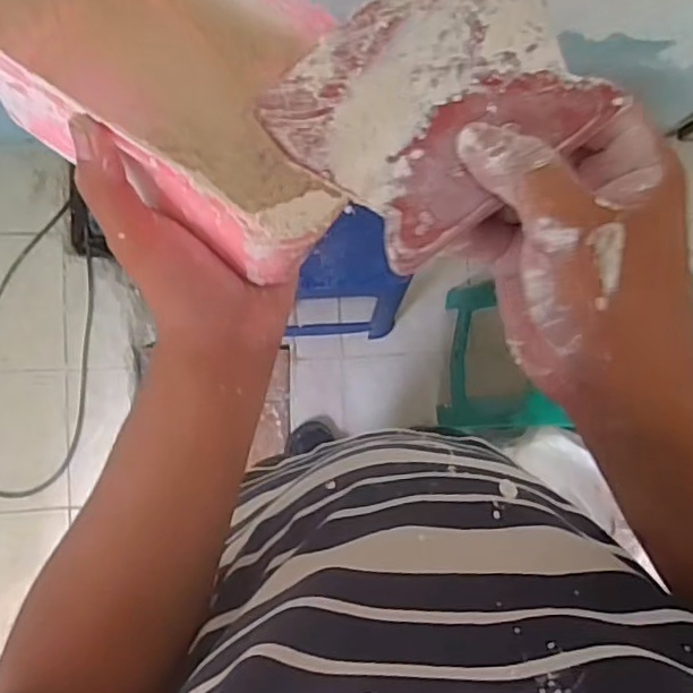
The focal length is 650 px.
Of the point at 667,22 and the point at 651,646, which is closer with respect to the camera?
the point at 651,646

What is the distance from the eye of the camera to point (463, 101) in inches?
10.36

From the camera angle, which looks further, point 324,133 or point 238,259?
point 238,259

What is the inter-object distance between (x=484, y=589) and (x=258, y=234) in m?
0.188

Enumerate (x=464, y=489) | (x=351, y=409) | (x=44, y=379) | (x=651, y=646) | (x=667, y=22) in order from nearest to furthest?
(x=651, y=646), (x=464, y=489), (x=667, y=22), (x=44, y=379), (x=351, y=409)

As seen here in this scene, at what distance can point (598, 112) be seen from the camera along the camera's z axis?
0.250 meters

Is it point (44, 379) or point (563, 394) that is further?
point (44, 379)

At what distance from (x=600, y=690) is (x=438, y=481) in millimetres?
158

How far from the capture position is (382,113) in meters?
0.270

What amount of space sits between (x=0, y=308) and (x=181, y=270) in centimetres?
125.3

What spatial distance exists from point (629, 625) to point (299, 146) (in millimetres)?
240

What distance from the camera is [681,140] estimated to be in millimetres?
1529

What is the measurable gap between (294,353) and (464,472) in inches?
41.98

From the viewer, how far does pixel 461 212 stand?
0.258 m

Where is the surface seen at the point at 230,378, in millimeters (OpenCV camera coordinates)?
(-59, 16, 326)

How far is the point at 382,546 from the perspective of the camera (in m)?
0.321

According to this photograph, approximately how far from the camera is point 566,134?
9.97 inches

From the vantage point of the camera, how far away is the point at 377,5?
0.909 feet

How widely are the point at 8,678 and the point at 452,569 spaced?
234mm

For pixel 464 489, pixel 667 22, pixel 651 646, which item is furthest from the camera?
pixel 667 22

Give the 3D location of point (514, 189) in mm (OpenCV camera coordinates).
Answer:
(61, -57, 240)

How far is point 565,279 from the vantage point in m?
0.228

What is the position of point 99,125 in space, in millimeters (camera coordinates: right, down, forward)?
(-99, -88, 257)
